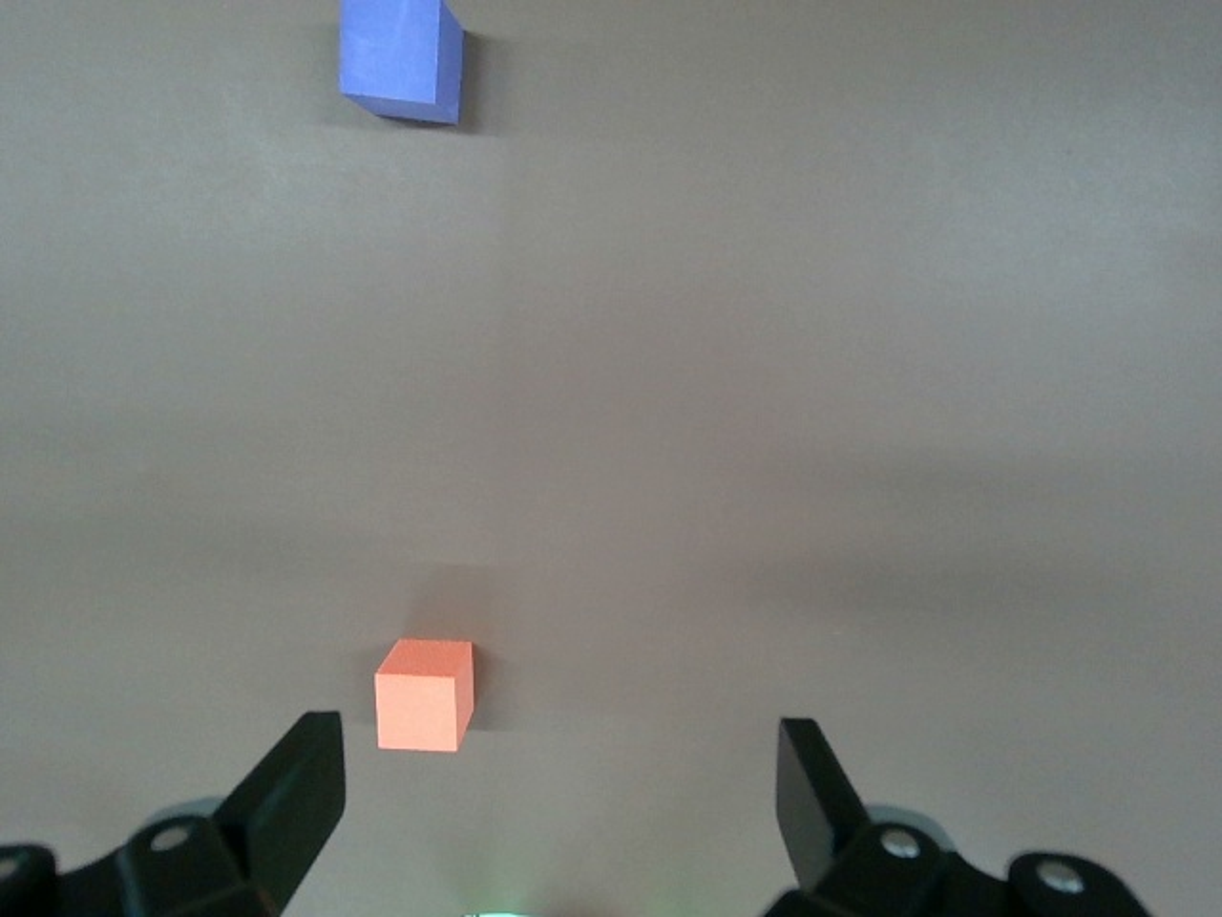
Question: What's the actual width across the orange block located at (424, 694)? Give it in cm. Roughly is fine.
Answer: About 8 cm

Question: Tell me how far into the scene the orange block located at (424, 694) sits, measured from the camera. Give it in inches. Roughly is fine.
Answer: About 22 in

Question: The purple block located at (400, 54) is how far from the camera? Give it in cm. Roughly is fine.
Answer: About 44 cm

